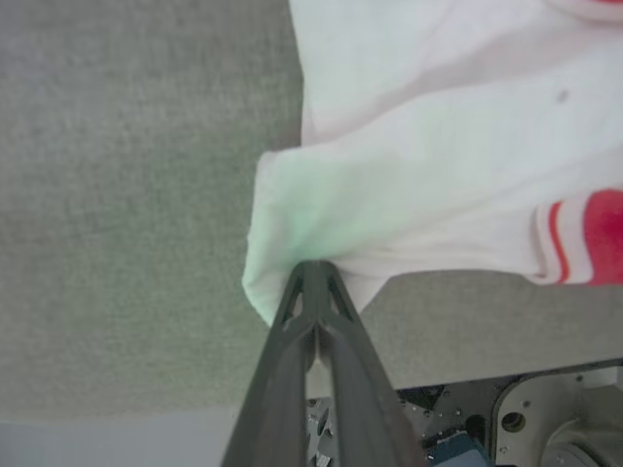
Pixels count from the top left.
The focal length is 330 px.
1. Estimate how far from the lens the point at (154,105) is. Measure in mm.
105
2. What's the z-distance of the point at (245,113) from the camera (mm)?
103
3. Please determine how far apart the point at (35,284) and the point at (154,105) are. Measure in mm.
88
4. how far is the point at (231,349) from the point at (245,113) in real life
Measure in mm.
90
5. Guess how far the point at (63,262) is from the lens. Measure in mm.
125
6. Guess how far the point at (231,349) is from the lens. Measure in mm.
133
